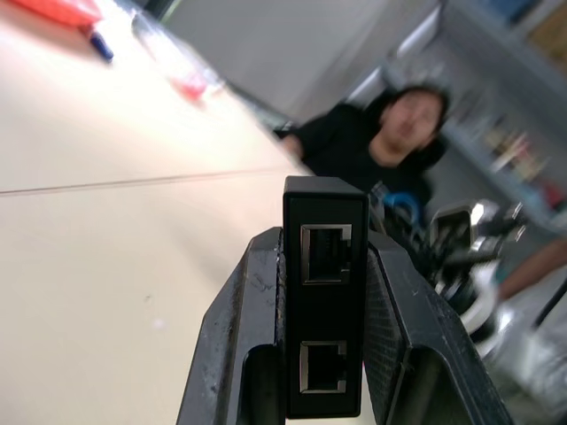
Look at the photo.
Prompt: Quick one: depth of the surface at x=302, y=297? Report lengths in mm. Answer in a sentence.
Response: Looking through the camera, the surface at x=302, y=297 is about 82 millimeters away.

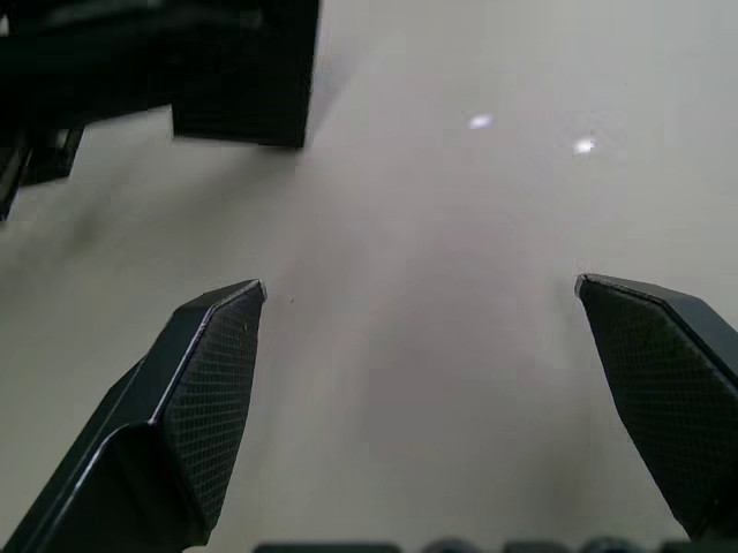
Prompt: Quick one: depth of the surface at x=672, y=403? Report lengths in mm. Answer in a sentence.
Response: Looking through the camera, the surface at x=672, y=403 is about 69 millimeters away.

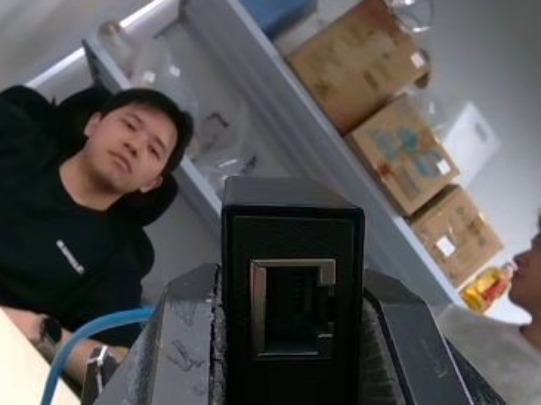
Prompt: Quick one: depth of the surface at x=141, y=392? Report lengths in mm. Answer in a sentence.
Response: Looking through the camera, the surface at x=141, y=392 is about 67 millimeters away.

